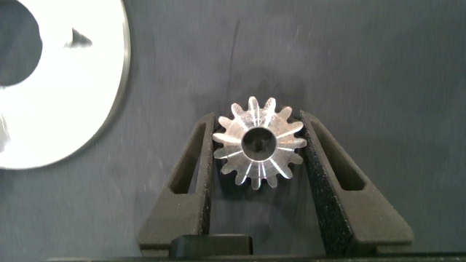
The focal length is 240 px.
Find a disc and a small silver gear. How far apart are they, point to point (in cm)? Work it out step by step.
Disc: at (59, 106), depth ≈ 12.8 cm
Small silver gear: at (258, 139), depth ≈ 11.1 cm
Gap in the image plane ≈ 10.8 cm
Depth gap = 12.8 - 11.1 = 1.7 cm
Distance = √(gap in the image plane² + depth gap²) = √(10.8² + 1.7²) = 10.9 cm
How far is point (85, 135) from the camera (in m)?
0.129
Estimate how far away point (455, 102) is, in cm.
12.0
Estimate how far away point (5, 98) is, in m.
0.130
